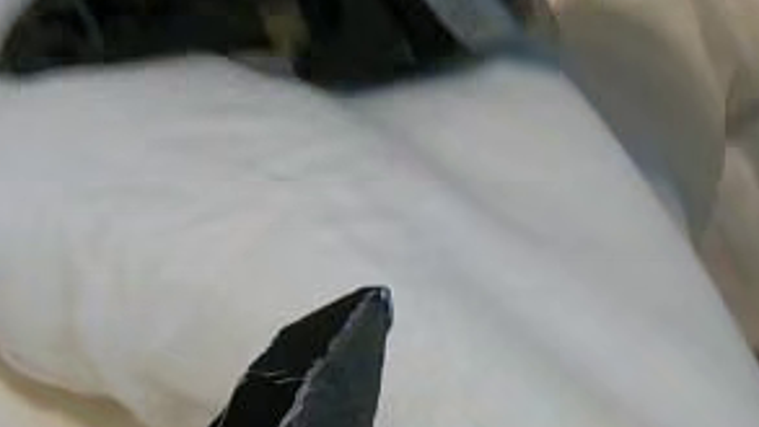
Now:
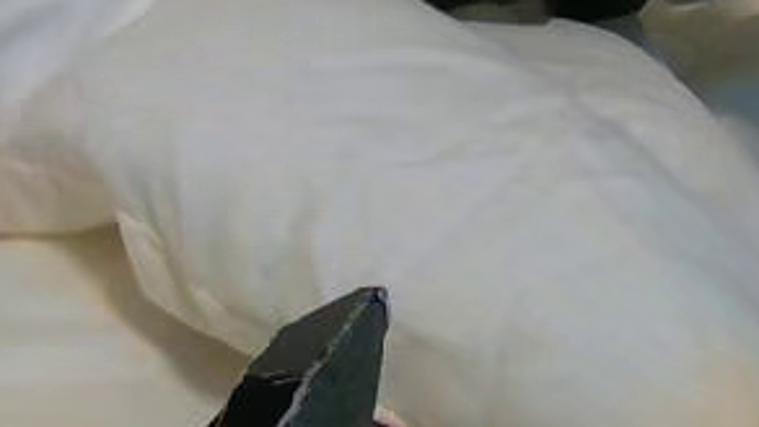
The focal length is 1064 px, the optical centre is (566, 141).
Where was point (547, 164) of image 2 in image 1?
moved
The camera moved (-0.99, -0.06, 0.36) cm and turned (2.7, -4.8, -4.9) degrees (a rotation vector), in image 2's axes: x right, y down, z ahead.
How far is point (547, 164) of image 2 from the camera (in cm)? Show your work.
Match in image 1: it moved, so can't triangulate
Depth by eye ~ 19.8 cm
